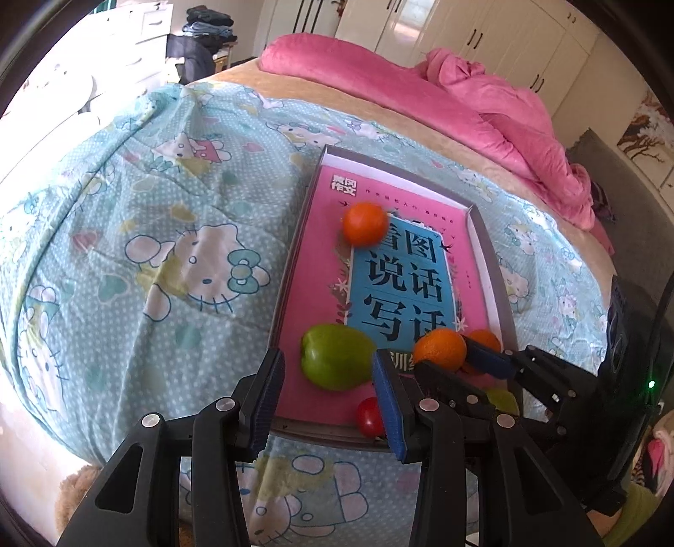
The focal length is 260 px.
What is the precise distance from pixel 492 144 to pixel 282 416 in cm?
84.5

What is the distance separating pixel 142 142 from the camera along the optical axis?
247mm

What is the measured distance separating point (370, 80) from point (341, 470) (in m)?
0.791

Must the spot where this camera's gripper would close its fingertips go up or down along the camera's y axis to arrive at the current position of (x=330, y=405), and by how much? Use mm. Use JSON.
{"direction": "down", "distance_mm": 45}

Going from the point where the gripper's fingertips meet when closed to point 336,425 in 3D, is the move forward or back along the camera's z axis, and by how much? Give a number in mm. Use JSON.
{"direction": "forward", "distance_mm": 28}

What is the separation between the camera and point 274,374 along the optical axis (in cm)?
9.8

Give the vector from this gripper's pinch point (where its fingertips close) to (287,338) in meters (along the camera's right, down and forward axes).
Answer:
(-0.031, 0.001, 0.050)

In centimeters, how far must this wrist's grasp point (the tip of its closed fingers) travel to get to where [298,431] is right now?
6.6

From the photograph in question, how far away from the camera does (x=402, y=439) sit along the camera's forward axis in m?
0.067

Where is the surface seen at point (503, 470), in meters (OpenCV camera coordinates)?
(0.046, 0.049, 0.045)

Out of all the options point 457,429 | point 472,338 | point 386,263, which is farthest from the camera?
point 386,263

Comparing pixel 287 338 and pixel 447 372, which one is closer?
pixel 447 372

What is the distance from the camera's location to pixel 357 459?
0.155m

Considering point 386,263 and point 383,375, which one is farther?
point 386,263

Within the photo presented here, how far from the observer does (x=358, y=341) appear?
160 mm

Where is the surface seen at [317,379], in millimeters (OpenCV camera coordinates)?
(-9, 55, 149)

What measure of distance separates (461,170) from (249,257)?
0.477m

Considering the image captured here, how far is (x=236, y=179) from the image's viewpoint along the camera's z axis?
9.91 inches

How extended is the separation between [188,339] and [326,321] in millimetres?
103

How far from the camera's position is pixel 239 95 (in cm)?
32.2

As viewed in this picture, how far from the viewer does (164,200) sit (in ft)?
0.685

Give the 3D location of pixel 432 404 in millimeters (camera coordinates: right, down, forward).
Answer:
(34, 39, 76)

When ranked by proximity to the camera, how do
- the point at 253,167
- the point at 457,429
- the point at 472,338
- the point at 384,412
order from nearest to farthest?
the point at 457,429 < the point at 384,412 < the point at 472,338 < the point at 253,167

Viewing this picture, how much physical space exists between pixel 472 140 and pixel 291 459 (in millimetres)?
824

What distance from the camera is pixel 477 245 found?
295 millimetres

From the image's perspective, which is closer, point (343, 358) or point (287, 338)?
point (343, 358)

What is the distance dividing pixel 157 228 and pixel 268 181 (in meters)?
0.128
